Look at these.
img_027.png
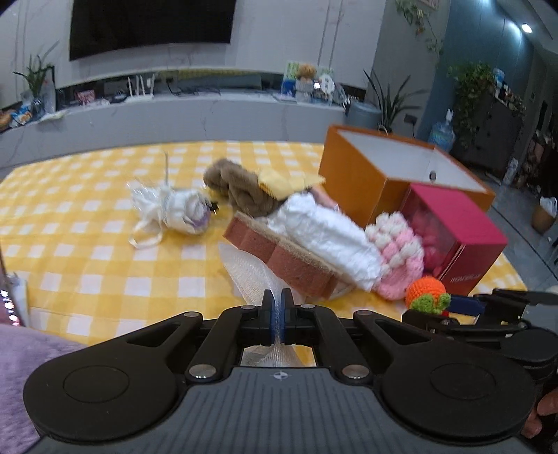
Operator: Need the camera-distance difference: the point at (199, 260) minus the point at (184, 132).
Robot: -1256mm
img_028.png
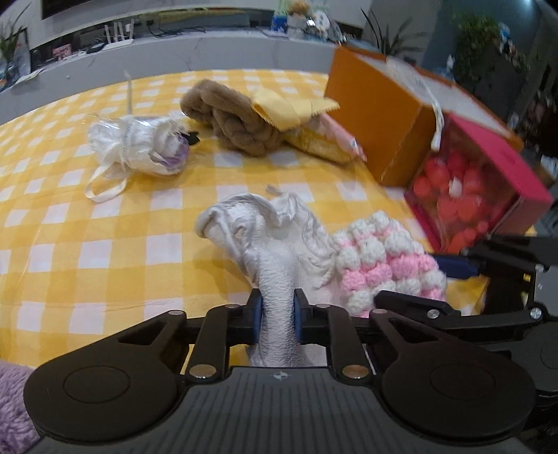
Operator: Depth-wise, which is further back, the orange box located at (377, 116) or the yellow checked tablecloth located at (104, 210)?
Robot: the orange box
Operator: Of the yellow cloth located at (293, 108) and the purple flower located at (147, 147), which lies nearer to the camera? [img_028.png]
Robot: the purple flower
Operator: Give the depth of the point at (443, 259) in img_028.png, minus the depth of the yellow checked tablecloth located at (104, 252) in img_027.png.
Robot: -119mm
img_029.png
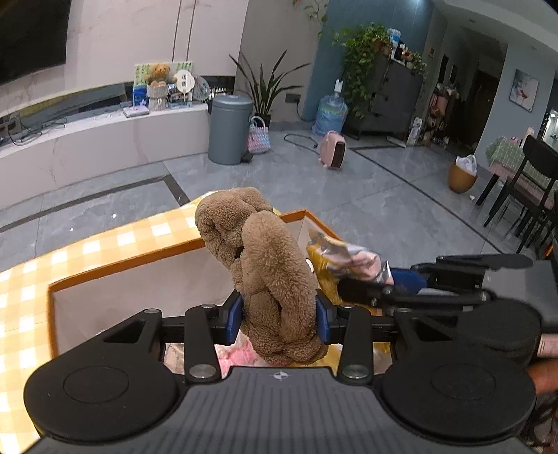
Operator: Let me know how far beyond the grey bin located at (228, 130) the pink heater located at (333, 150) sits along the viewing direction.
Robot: 217mm
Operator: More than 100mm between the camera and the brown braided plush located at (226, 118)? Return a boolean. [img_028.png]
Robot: true
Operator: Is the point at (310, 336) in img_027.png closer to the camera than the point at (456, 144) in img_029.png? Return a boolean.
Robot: true
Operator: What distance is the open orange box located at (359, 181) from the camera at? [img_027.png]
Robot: 353mm
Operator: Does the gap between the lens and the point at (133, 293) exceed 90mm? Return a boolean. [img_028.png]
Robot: true
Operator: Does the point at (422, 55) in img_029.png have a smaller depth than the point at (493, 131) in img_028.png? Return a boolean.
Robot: false
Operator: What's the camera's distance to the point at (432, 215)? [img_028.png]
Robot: 237mm
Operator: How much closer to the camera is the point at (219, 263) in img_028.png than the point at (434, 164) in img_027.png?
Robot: 329mm
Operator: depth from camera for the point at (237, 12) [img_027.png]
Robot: 1270mm
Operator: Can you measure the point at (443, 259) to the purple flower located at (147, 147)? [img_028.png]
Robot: 246mm
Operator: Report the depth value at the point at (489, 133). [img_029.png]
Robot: 2616mm
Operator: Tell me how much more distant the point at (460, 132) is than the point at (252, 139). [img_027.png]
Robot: 383mm
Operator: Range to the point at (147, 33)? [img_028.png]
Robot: 1129mm
